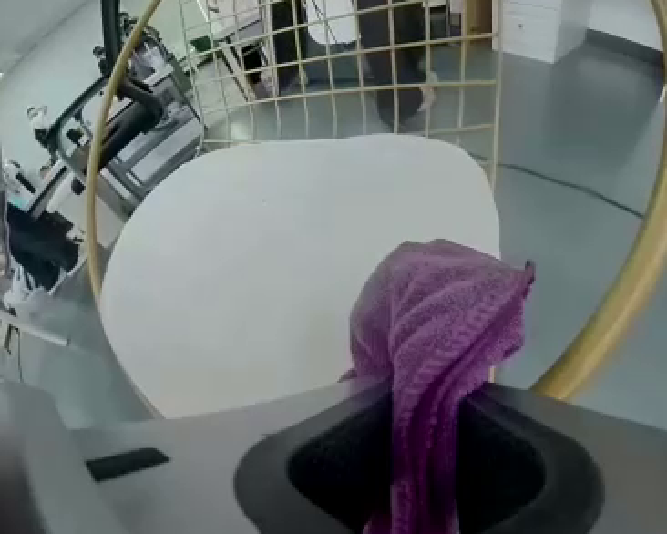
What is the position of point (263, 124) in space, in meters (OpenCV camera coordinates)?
(-0.429, -0.779, 1.490)

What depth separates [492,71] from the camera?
1.026 m

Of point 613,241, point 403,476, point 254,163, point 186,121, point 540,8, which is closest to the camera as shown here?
point 403,476

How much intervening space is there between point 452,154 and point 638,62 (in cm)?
190.3

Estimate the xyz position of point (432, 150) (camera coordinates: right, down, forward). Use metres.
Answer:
(0.084, -0.104, 0.220)

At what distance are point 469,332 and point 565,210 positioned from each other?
82.1cm

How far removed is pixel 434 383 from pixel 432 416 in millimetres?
11

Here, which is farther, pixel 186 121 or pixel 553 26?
pixel 186 121

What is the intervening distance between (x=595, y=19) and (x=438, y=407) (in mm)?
2186

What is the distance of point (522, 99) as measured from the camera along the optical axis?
85.7 centimetres

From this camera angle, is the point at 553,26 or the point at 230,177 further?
the point at 553,26

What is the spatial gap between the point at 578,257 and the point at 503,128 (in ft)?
1.988

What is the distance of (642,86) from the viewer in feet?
1.957

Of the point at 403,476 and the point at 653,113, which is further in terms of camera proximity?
the point at 653,113

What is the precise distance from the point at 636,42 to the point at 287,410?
2.188 meters

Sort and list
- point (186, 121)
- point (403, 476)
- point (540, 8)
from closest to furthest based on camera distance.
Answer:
point (403, 476), point (540, 8), point (186, 121)

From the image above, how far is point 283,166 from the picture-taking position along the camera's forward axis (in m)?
0.299

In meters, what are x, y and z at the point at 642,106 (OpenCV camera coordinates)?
(1.268, -0.698, 0.567)

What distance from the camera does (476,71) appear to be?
3.521ft

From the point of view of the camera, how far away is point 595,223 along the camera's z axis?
0.530 metres

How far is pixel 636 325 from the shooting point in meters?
0.380

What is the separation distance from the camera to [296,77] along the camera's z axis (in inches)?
62.77

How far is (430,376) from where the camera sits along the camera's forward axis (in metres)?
0.072
